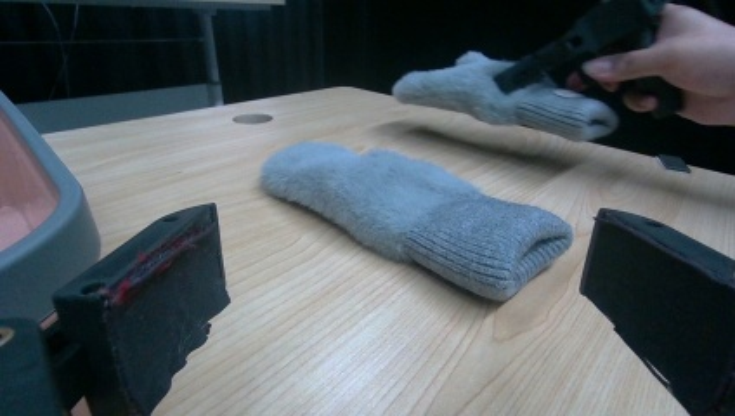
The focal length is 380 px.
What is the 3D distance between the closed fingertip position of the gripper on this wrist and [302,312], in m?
0.092

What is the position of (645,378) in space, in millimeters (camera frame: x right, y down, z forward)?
(117, 72, 158)

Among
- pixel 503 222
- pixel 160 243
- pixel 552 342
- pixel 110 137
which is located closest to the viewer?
pixel 160 243

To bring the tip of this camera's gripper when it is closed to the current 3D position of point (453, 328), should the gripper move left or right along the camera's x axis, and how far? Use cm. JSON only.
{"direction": "right", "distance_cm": 3.1}

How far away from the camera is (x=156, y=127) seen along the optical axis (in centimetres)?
43.6

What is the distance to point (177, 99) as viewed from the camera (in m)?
1.200

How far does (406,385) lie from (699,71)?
30.0cm

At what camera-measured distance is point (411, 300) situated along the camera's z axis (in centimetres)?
19.6

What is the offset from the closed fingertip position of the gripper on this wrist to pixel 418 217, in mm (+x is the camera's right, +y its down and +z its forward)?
(20, -2, 108)

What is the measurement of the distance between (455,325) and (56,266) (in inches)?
6.11

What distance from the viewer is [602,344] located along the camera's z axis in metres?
0.174

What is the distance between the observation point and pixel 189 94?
1223 millimetres

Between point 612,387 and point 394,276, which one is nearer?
point 612,387

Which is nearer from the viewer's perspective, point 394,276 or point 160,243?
point 160,243

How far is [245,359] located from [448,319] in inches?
3.74

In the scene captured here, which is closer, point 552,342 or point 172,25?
point 552,342

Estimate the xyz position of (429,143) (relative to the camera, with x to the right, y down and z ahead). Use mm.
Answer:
(69, -74, 424)

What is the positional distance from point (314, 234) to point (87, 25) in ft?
4.238

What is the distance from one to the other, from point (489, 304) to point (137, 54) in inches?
54.84

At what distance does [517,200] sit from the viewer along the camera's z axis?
306 millimetres

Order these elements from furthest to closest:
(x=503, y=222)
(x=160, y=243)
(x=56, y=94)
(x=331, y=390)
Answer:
(x=56, y=94)
(x=503, y=222)
(x=331, y=390)
(x=160, y=243)

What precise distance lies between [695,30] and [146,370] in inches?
14.74

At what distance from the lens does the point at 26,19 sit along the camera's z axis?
3.401 feet

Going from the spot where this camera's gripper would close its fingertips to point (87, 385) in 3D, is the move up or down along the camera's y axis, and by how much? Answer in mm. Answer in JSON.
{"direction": "down", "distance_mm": 19}

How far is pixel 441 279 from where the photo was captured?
0.692ft

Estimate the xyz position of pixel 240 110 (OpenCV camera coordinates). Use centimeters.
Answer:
(-17.6, -13.5, 51.7)

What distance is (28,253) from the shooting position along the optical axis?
0.238ft
